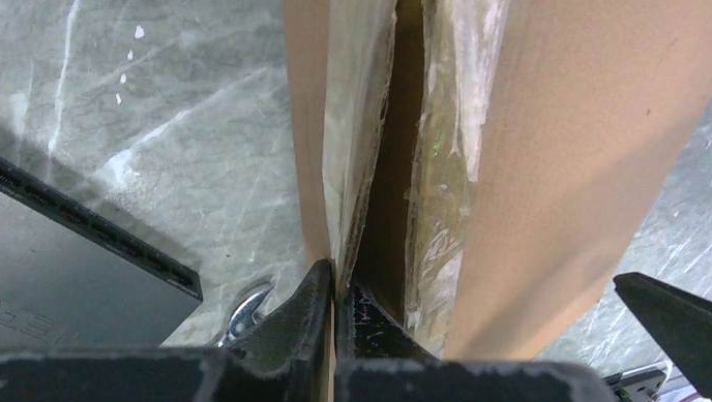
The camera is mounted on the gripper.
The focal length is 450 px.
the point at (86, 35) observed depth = 18 centimetres
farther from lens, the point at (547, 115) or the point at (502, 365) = the point at (547, 115)
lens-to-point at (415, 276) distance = 11 centimetres
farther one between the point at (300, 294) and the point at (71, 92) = the point at (71, 92)
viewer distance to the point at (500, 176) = 13 centimetres
